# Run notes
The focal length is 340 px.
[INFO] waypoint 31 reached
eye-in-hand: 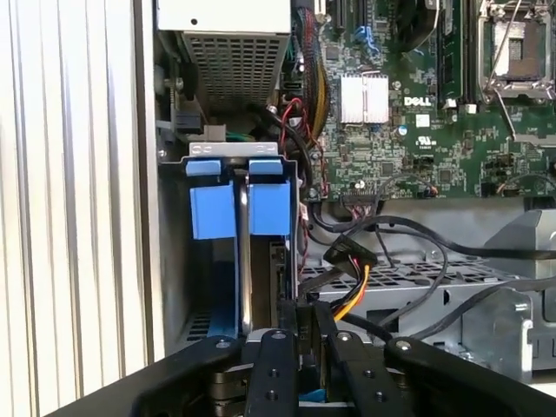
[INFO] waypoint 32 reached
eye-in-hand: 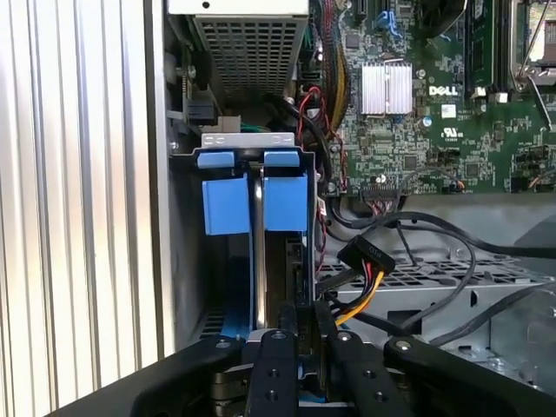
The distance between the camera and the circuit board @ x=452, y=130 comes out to 30.9 centimeters.
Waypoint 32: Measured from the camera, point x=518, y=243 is 28.1 centimeters away.
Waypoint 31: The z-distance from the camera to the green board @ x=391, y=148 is 32.4 centimeters.
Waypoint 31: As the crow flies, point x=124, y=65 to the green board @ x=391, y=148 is 26.0 centimeters.
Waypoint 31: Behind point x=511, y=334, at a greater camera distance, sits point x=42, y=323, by 11.6 centimeters.
